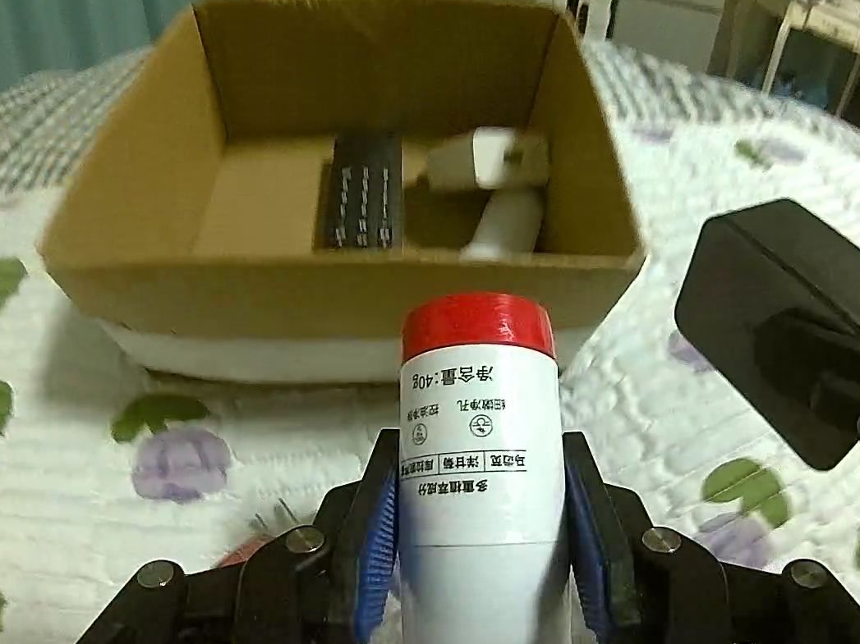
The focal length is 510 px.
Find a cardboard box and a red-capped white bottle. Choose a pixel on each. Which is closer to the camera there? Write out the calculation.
Cardboard box: at (186, 225), depth ~ 25.0 cm
Red-capped white bottle: at (483, 546), depth ~ 8.4 cm
Depths: 8.4 < 25.0
Closer: red-capped white bottle
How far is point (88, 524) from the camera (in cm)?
15.9
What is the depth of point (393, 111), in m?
0.307
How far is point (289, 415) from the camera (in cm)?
22.3
